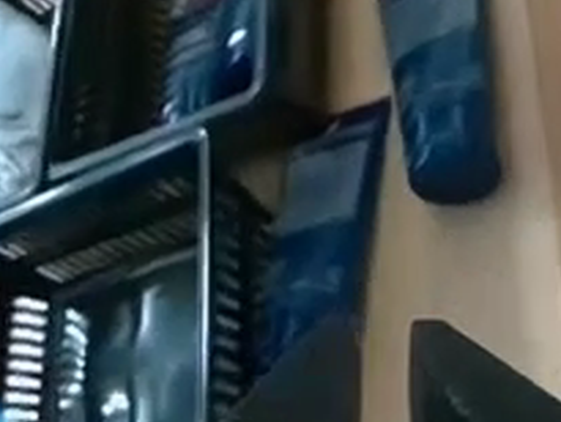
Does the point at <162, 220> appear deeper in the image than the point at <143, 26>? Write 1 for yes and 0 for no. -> 0
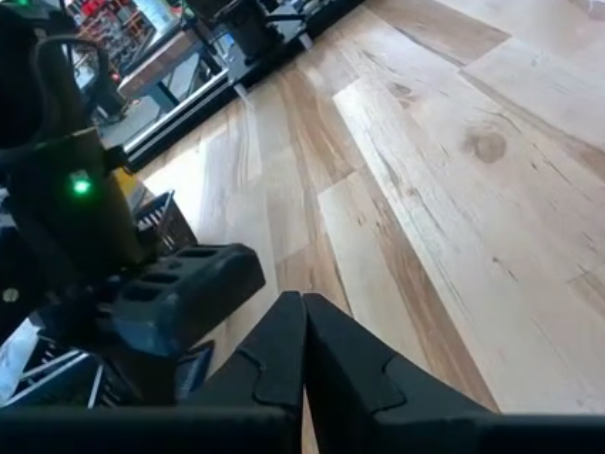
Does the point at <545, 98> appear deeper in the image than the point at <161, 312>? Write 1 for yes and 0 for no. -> 1
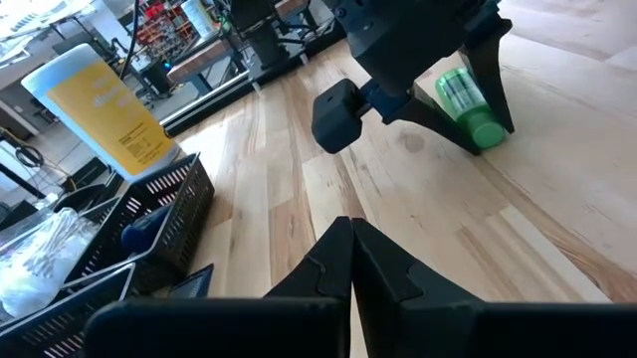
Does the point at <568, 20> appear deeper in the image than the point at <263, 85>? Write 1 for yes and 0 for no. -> 0
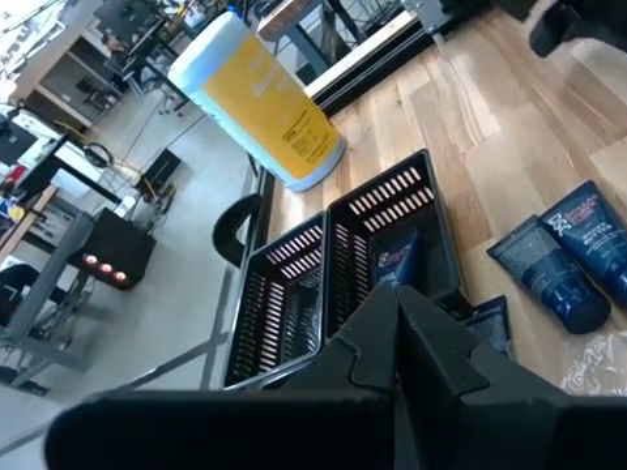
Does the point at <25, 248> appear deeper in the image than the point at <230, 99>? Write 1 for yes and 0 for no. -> 1
